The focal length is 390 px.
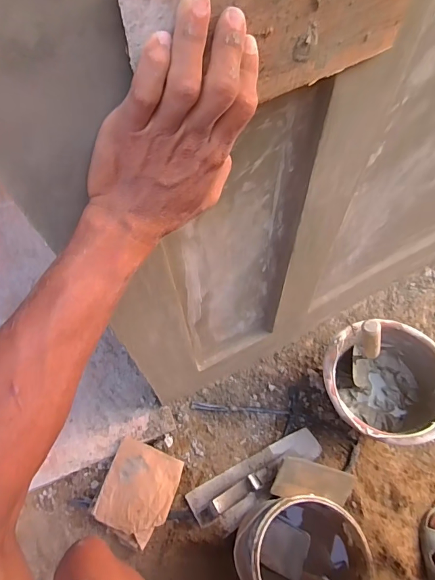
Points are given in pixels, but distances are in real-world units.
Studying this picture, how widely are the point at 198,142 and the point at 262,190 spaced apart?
0.191m

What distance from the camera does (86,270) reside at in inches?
10.29

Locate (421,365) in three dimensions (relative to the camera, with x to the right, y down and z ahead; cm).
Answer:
(41.3, 15.3, 81.1)

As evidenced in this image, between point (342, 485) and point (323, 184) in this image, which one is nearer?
point (323, 184)

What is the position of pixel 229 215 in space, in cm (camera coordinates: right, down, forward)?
(1.3, -8.2, 43.4)

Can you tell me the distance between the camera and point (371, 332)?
69.9 centimetres

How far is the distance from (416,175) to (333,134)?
293 mm

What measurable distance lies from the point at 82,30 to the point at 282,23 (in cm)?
12.7

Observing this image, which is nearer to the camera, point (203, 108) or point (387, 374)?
point (203, 108)

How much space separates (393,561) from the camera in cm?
74.3

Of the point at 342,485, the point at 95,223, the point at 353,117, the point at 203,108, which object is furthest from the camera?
the point at 342,485

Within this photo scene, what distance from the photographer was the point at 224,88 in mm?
218

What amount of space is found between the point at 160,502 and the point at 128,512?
62mm

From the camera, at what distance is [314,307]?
82.4 cm

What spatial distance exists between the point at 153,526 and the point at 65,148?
722mm

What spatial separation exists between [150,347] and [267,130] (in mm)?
335

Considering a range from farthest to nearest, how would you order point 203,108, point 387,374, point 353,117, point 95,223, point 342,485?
point 387,374 → point 342,485 → point 353,117 → point 95,223 → point 203,108

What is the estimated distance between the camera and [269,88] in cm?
28.9

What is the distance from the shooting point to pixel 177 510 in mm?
763

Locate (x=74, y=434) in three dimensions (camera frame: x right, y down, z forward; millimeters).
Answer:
(-309, 310, 823)

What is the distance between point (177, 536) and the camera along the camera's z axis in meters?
0.737

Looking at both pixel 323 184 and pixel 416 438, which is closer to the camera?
pixel 323 184

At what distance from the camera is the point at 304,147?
399 mm
